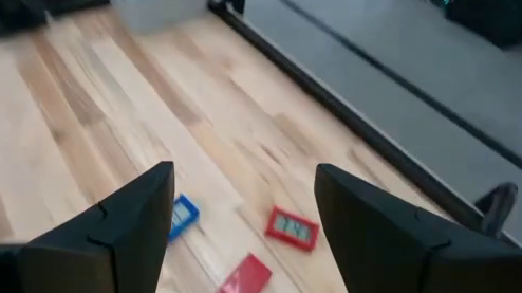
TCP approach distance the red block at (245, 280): 20 cm.
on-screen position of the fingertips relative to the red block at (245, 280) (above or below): Above.
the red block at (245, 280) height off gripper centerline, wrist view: Down 25 cm.
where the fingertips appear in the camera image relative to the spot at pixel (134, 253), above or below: Above.
